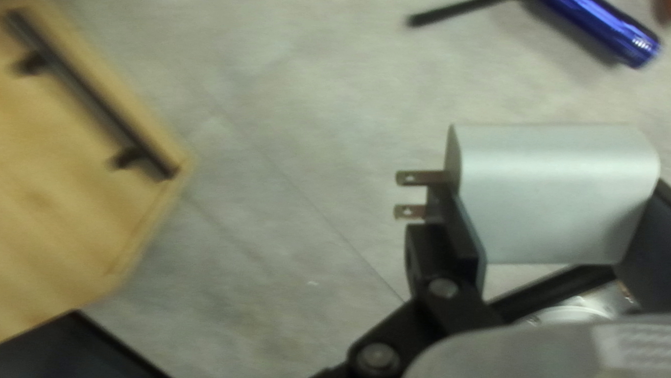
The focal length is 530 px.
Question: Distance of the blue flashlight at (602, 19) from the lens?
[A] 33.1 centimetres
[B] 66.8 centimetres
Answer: [A]

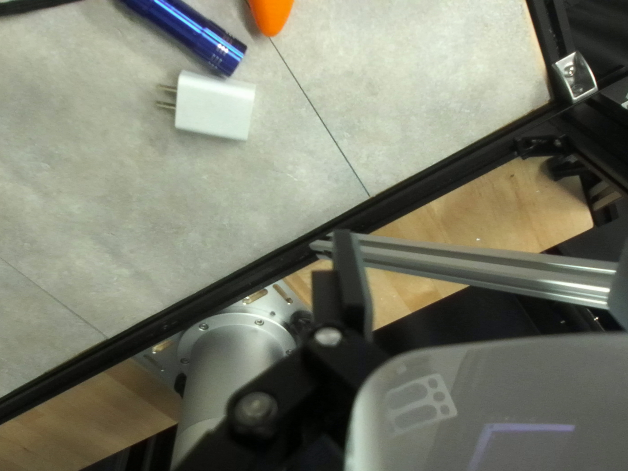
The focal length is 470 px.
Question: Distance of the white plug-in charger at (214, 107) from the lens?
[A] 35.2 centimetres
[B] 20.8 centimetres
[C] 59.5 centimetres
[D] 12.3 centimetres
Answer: [A]

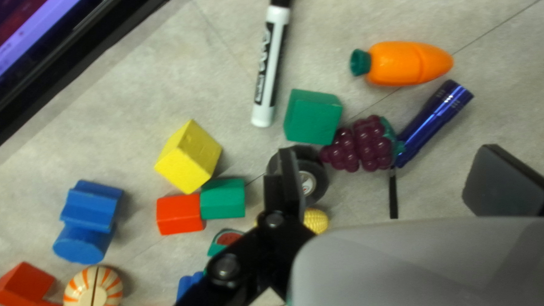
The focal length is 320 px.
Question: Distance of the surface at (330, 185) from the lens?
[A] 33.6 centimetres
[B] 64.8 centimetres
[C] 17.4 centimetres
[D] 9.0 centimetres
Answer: [A]

